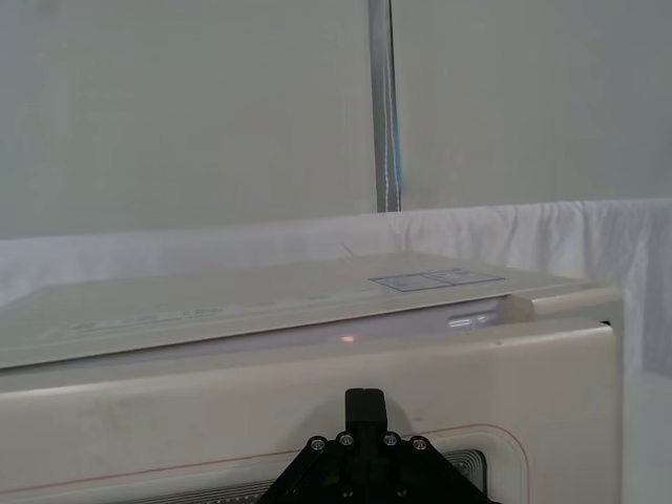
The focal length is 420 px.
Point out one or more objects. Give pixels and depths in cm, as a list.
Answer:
- door (315,399): 17.8 cm

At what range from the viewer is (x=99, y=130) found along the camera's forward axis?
0.71 metres

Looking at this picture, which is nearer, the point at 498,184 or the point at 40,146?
the point at 40,146

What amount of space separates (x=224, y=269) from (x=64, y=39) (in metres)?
0.52

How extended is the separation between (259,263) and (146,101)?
0.42 m

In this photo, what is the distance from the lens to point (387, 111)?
34.54 inches

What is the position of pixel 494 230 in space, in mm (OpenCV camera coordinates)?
(249, -36, 666)

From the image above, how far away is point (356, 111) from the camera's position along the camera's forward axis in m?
0.86

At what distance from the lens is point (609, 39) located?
1021mm

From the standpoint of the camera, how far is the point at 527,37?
0.96 meters

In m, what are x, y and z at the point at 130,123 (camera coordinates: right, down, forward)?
(-0.364, -0.227, 0.723)

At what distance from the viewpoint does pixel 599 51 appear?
1018mm

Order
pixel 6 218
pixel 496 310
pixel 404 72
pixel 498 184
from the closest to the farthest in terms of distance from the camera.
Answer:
pixel 496 310 → pixel 6 218 → pixel 404 72 → pixel 498 184

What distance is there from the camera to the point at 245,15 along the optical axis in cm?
77.6

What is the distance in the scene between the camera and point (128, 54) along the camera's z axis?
71.9 centimetres

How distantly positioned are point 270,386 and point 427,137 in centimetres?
82.4

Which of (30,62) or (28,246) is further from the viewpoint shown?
(30,62)

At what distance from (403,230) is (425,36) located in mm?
525
